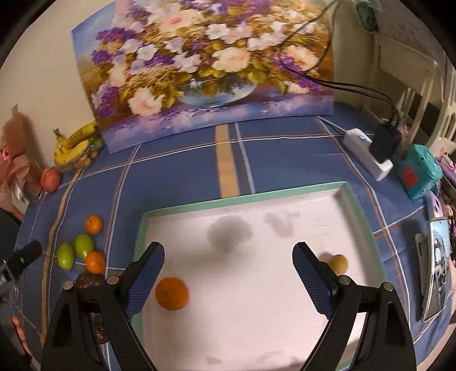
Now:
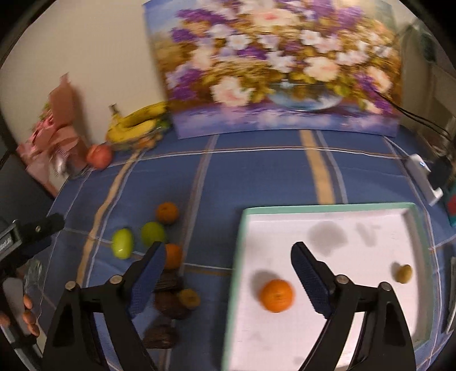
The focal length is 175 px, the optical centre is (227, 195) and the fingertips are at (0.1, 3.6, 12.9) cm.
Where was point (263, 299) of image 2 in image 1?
[157, 298]
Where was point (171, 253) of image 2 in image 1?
[93, 260]
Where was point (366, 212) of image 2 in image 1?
[280, 200]
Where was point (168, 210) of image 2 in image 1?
[92, 222]
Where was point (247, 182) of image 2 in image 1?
[156, 187]
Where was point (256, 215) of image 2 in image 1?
[155, 217]
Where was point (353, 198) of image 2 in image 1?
[262, 187]
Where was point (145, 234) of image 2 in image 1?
[78, 246]
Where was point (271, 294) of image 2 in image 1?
[161, 293]
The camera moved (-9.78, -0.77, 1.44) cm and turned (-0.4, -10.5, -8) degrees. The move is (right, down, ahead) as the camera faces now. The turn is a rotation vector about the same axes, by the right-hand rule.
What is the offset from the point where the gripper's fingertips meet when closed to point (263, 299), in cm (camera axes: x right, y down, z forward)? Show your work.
In image 1: (157, 298)
Lens distortion: too large to triangulate
Estimated depth: about 15.7 cm
Right of the camera: about 3.8 cm
Down from the camera: about 10.8 cm
From the fingertips = (right, down, depth) - fingertips = (3.8, 10.8, 15.7) - (0.1, 3.6, 12.9) = (3.7, 7.2, 2.8) cm
Between the fingers? no
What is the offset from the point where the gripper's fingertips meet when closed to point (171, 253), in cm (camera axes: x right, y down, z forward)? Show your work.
In image 1: (93, 260)
Lens distortion: too large to triangulate
Estimated depth: about 20.9 cm
Right of the camera: about -7.1 cm
Down from the camera: about 7.4 cm
From the fingertips = (right, down, depth) - fingertips = (-7.1, 7.4, 20.9) - (0.1, 3.6, 12.9) = (-7.2, 3.8, 8.0) cm
Between the fingers? no
